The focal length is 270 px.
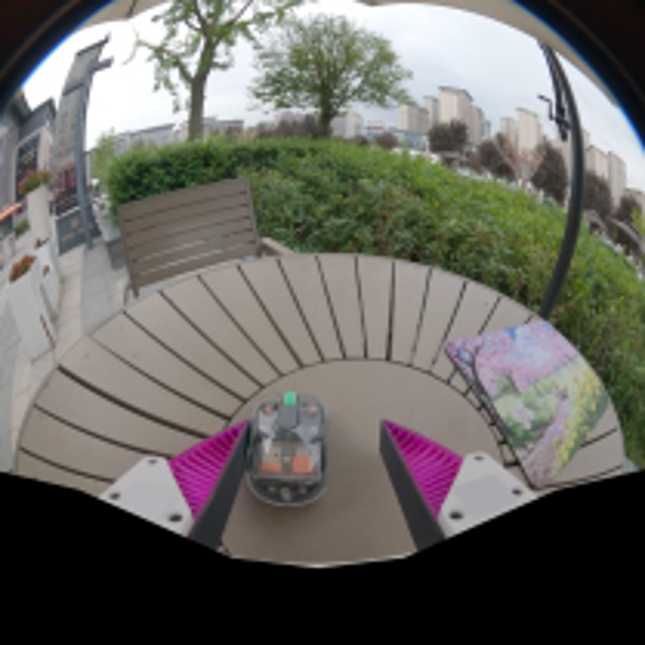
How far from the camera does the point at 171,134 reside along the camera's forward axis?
137.77 inches

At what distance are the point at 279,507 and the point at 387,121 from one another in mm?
6683

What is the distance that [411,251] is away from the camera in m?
1.704

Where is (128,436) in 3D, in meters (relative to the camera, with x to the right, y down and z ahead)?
(-0.179, 0.106, 0.183)

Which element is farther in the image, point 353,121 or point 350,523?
point 353,121

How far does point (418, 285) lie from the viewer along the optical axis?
431mm

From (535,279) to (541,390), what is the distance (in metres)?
1.243

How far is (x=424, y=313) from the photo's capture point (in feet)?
1.199

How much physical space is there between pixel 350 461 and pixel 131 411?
0.701ft

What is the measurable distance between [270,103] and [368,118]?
2.251 meters

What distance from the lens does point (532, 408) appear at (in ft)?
0.715

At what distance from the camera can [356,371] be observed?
272 mm

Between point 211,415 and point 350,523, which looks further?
point 211,415

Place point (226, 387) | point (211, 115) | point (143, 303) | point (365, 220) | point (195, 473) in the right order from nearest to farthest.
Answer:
1. point (195, 473)
2. point (226, 387)
3. point (143, 303)
4. point (365, 220)
5. point (211, 115)

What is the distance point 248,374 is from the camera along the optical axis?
26.3 centimetres

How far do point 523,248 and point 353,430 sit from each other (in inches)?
57.82

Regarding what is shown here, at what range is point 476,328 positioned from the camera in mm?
339

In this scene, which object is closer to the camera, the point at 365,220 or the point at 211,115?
the point at 365,220

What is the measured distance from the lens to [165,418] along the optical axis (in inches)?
8.19

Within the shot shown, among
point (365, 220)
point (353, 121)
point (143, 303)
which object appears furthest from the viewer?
point (353, 121)

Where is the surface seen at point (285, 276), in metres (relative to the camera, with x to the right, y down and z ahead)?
(-0.061, -0.077, 0.441)

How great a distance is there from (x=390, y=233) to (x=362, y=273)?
146.2 centimetres

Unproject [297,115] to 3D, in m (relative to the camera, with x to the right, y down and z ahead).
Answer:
(-0.531, -4.631, 4.698)
